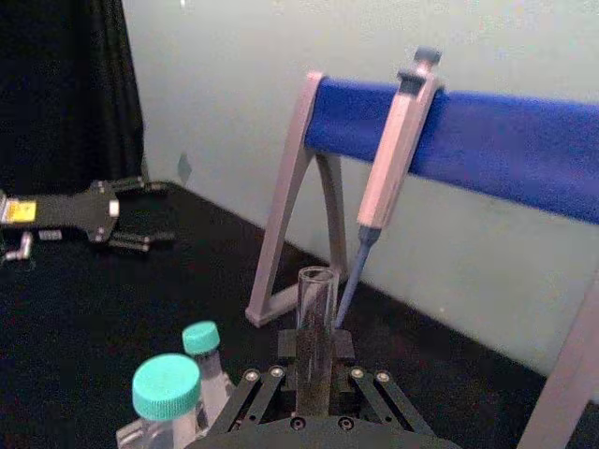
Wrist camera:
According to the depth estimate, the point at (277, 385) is 130 millimeters from the camera.
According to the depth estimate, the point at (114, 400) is 325 millimeters from the camera.
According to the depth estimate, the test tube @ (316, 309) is 142 millimeters from the camera.
